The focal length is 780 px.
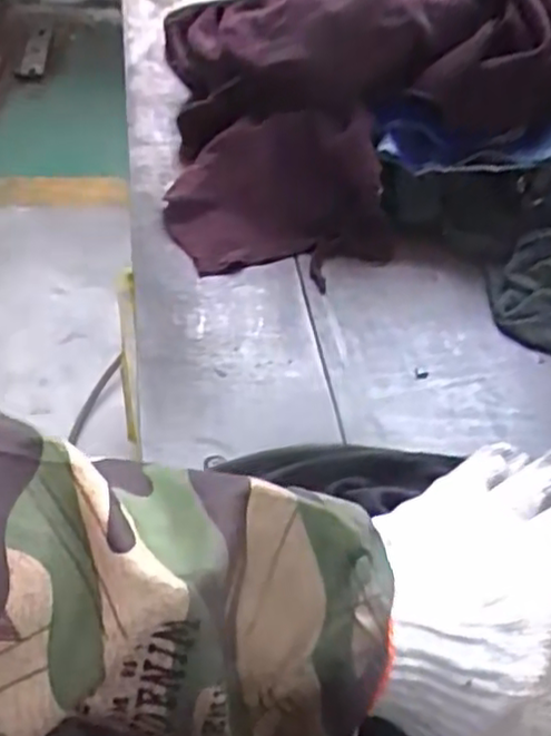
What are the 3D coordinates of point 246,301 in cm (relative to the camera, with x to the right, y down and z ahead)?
(-1.8, -4.1, 47.6)

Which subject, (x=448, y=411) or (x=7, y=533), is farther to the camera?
(x=448, y=411)

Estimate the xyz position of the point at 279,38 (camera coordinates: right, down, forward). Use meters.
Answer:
(0.003, -0.237, 0.563)

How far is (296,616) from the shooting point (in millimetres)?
241

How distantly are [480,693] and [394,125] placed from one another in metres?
0.38

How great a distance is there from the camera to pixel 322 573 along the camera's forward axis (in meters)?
0.24

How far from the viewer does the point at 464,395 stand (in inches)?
17.29

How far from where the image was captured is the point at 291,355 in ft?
1.47

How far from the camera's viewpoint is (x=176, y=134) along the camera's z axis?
1.957 ft

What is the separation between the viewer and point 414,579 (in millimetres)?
285

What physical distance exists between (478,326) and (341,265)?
0.318 feet

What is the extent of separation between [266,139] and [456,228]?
149 millimetres

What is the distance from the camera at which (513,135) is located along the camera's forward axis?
1.789 ft

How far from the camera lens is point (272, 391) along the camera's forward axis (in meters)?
0.43

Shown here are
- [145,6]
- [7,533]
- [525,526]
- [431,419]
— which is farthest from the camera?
[145,6]

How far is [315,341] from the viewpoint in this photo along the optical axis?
45.5cm

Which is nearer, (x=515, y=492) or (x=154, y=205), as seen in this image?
(x=515, y=492)

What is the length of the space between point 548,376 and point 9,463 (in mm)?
338

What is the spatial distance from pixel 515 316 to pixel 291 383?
0.15m

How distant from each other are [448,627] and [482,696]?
25 millimetres

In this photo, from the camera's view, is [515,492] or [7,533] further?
[515,492]

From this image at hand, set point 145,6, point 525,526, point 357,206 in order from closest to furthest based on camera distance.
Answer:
1. point 525,526
2. point 357,206
3. point 145,6

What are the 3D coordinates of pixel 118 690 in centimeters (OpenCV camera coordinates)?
(-4.5, 9.2, 22.1)
